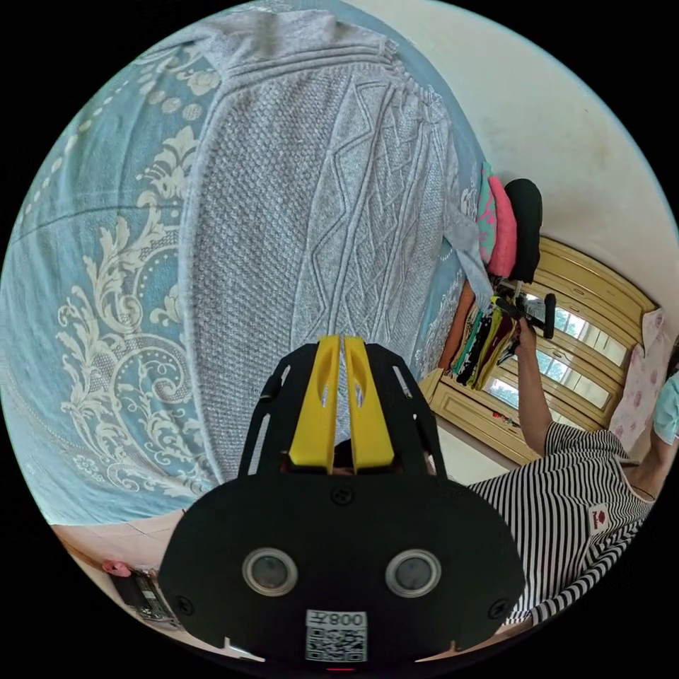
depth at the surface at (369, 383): 9.0 cm
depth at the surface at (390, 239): 25.6 cm
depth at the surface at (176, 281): 12.1 cm
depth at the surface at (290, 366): 9.7 cm
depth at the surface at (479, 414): 141.1 cm
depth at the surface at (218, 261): 13.2 cm
